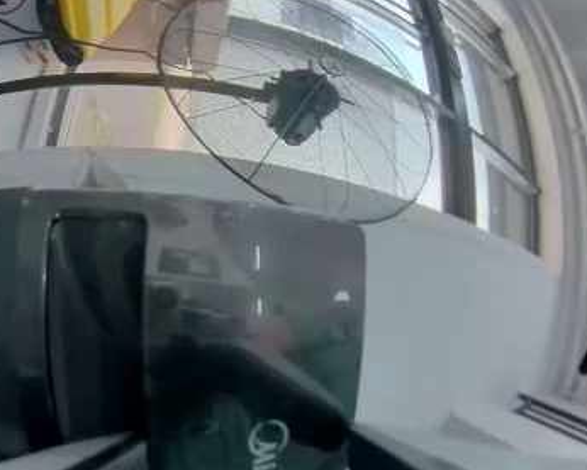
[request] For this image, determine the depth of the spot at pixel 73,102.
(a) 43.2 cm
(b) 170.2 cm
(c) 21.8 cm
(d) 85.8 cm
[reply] d
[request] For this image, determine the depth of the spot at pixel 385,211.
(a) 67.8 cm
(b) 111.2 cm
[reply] b
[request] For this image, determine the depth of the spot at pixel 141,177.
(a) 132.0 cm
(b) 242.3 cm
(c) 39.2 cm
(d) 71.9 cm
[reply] d
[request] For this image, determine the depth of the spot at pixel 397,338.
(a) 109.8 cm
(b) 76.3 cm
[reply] a
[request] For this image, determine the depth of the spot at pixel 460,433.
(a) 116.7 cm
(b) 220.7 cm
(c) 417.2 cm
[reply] a
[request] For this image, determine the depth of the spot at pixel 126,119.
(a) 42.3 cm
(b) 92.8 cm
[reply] b
